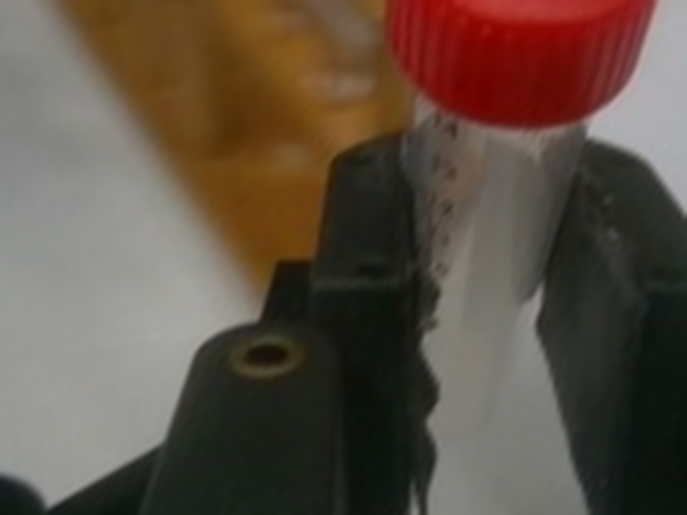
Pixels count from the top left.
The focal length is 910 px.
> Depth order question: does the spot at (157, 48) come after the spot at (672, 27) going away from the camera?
no
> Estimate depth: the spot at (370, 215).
around 9 centimetres
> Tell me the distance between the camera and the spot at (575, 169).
around 8 centimetres
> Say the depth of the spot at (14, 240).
around 24 centimetres
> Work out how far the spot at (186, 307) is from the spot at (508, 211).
around 16 centimetres
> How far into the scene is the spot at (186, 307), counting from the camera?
around 23 centimetres
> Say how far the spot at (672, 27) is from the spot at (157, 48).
around 17 centimetres
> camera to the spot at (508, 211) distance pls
around 8 centimetres
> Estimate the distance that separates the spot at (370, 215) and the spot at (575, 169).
around 2 centimetres
